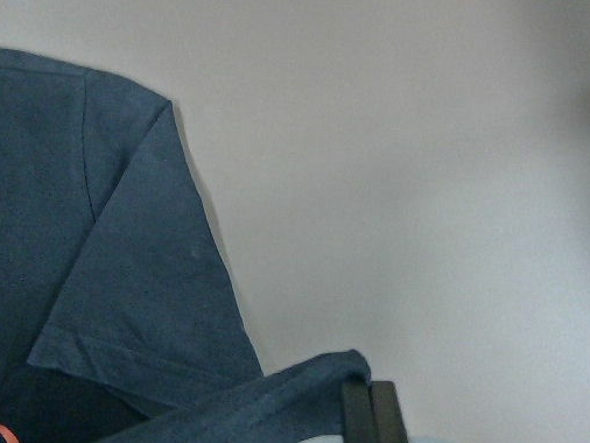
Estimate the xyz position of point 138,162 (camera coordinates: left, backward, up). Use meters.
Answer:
(0.104, -0.366, 0.039)

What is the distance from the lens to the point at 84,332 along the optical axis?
338mm

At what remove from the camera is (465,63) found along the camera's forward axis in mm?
406

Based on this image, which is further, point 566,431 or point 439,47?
point 439,47

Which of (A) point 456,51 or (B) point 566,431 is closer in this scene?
(B) point 566,431

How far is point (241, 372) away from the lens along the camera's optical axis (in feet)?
1.14

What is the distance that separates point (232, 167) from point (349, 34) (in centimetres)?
13.4

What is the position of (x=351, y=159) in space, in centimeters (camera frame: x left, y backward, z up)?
(-4.1, -39.3, 4.6)

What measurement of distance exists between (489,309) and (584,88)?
0.19 metres

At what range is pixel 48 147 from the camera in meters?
0.36

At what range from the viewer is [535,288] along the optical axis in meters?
0.38

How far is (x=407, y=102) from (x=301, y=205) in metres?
0.11

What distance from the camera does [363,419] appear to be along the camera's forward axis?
131 millimetres

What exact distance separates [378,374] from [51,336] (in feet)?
0.69

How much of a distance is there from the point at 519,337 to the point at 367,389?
10.62 inches

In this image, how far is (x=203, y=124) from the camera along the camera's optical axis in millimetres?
382

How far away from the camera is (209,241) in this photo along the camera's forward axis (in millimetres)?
365

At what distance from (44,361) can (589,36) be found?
45.2cm

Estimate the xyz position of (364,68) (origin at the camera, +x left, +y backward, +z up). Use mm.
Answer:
(-52, -400, 115)

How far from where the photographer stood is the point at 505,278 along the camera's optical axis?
0.39 m
